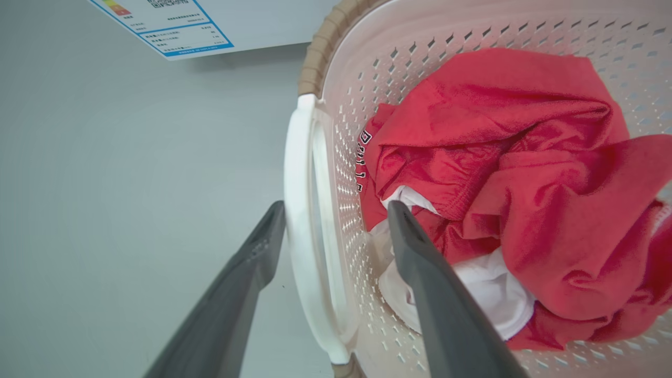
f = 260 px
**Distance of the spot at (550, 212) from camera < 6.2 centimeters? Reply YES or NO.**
NO

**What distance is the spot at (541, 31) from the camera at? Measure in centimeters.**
Approx. 15.2 centimeters

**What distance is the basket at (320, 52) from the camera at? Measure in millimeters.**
Approx. 125 millimeters

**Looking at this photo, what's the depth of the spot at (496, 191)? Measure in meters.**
Approx. 0.144 meters

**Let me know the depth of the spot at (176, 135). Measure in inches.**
Approx. 11.4 inches

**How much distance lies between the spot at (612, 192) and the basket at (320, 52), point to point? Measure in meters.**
Approx. 0.159 meters

